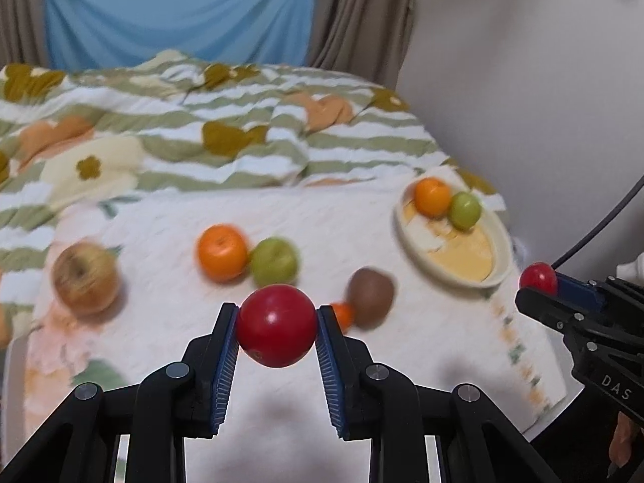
Would you advise leaving a smaller empty area for the red apple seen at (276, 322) than for the small orange fruit seen at (223, 252) on a desk?
a: no
b: yes
b
Is it true that the brown kiwi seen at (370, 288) is closer to the camera than the red apple?
a: yes
b: no
b
To switch this shot from landscape to portrait, suppose you rotate it a quarter turn to the left, counterclockwise. Would the brown kiwi then sit below or above the small orange fruit seen at (223, 252)?
a: below
b: above
b
If your backpack had only a little room left, which would be harder to squeeze in: the small orange fruit seen at (223, 252) or the red apple?
a: the small orange fruit
b: the red apple
a
For a narrow frame that holds only half the photo, right or left, which half should go in so the small orange fruit seen at (223, 252) is included?
a: right
b: left
b
Suppose you skip the brown kiwi except when it is nearer the camera than the red apple. Do you skip the brown kiwi?
a: yes
b: no
a
